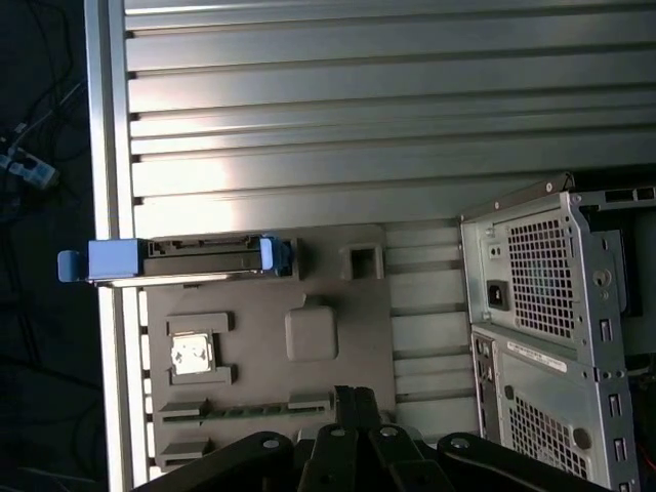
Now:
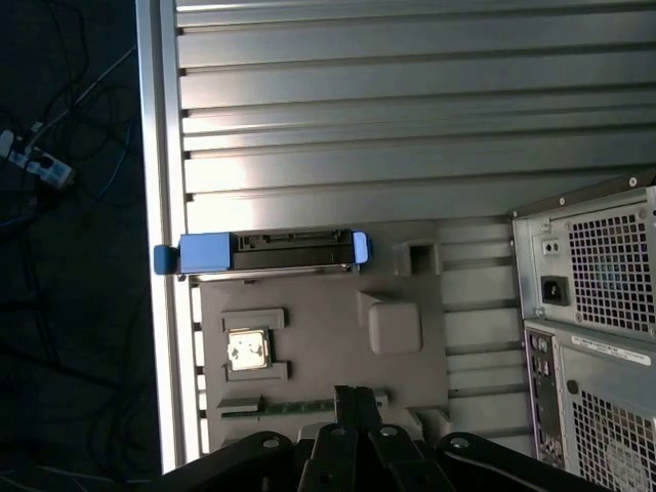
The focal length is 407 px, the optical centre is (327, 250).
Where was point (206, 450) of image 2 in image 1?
[152, 454]
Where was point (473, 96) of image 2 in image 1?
[422, 99]
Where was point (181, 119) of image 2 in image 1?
[130, 122]
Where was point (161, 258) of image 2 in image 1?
[66, 265]
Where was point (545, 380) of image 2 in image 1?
[489, 385]
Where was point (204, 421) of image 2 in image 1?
[150, 425]
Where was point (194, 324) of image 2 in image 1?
[141, 327]
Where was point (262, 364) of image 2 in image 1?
[206, 368]
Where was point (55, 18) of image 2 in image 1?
[39, 19]
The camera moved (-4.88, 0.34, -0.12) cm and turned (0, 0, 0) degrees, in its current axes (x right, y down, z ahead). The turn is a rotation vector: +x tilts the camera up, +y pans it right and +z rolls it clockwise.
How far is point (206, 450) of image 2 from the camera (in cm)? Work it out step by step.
In image 1: (152, 454)
Lens distortion: small
Corrected for the turn = (152, 454) rotated by (0, 0, 0) degrees = (152, 454)
Shift in x = 152 - 206 = -54 px
Pixels from centre = 152 - 327 = -175 px
Depth = (focal length × move right - pixels from centre × move ahead) / shift = (407 × (-4.88) - (-175) × (-0.12)) / (-54) = (-1986.16 - 21) / (-54) = -2007.16 / (-54) = 37.2 cm
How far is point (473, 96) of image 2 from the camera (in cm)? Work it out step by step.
In image 1: (422, 99)
Lens distortion: small
Corrected for the turn = (422, 99) rotated by (0, 0, 0) degrees = (422, 99)
Shift in x = 422 - 473 = -51 px
Pixels from centre = 422 - 327 = 95 px
Depth = (focal length × move right - pixels from centre × move ahead) / shift = (407 × (-4.88) - 95 × (-0.12)) / (-51) = (-1986.16 - (-11.4)) / (-51) = -1974.76 / (-51) = 38.7 cm
